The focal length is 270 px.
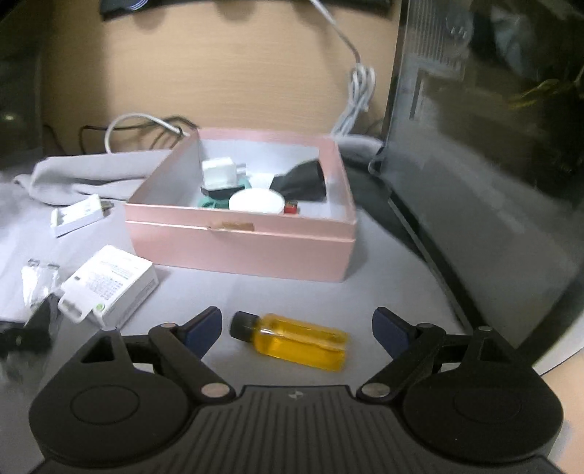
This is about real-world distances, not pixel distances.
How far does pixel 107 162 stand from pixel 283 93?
0.964 ft

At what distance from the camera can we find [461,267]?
0.693 ft

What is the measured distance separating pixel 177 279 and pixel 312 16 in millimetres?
417

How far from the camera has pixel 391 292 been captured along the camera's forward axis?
0.794 ft

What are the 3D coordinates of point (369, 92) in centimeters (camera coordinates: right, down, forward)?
(10.3, -23.0, 33.9)

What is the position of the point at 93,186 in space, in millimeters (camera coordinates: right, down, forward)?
(-312, -97, 318)

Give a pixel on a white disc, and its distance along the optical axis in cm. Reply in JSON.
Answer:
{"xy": [256, 203], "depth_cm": 26.1}

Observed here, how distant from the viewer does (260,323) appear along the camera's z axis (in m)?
0.18

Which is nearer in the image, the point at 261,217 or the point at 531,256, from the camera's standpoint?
the point at 531,256

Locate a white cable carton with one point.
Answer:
(110,284)

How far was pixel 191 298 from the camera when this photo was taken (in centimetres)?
21.8

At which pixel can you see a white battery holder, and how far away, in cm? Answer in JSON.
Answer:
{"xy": [79, 215], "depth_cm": 25.8}

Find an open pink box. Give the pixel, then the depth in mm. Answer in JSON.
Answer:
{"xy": [237, 248], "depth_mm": 217}

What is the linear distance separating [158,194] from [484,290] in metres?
0.32

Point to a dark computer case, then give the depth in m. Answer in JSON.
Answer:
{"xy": [493, 164], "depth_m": 0.168}

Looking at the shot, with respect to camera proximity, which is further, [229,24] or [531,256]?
[229,24]

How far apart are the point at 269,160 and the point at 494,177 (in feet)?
0.93

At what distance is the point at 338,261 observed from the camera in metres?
0.22

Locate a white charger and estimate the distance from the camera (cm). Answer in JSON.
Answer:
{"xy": [218, 172], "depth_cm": 32.9}

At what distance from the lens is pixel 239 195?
269mm

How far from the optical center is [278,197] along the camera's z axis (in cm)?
27.2

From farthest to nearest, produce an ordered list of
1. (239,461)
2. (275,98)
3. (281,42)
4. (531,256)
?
(275,98), (281,42), (531,256), (239,461)

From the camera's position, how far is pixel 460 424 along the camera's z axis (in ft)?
0.13
